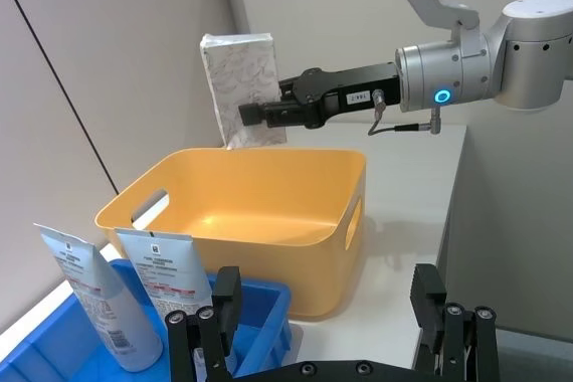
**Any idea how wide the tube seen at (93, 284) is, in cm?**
4.3 centimetres

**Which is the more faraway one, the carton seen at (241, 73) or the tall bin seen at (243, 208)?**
The tall bin

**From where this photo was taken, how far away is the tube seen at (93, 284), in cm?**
33.8 centimetres

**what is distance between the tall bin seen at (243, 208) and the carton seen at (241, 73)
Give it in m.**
0.270 metres

